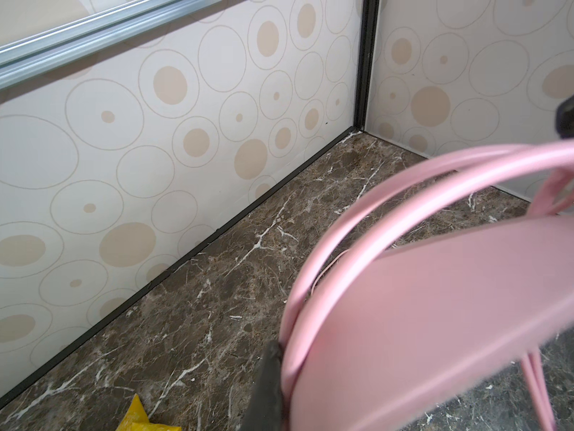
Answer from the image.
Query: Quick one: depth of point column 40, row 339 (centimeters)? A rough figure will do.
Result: About 48 centimeters from the camera.
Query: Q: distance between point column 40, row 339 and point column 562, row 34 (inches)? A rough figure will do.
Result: Around 44 inches, point to point.
